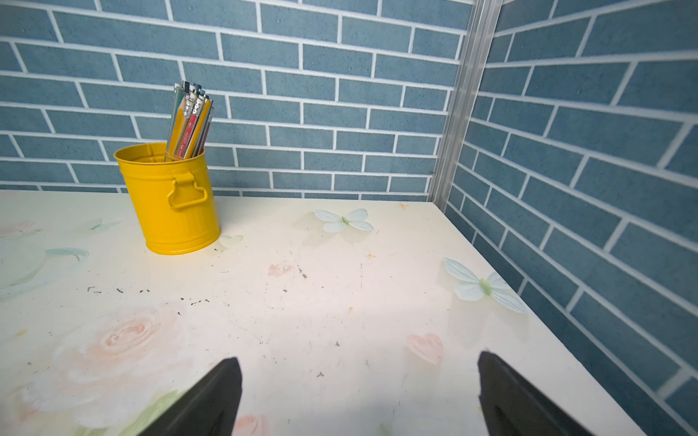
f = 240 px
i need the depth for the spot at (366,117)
19.1 inches
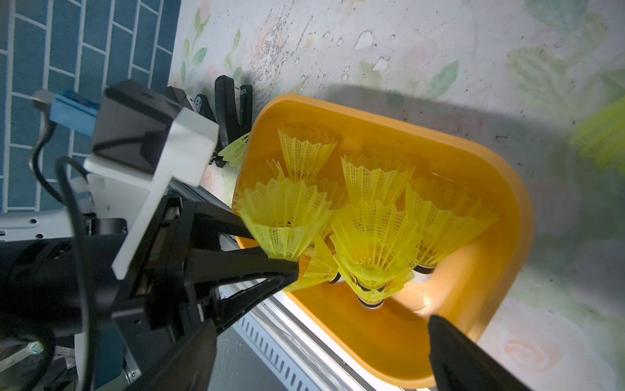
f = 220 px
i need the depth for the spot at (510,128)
6.7 inches
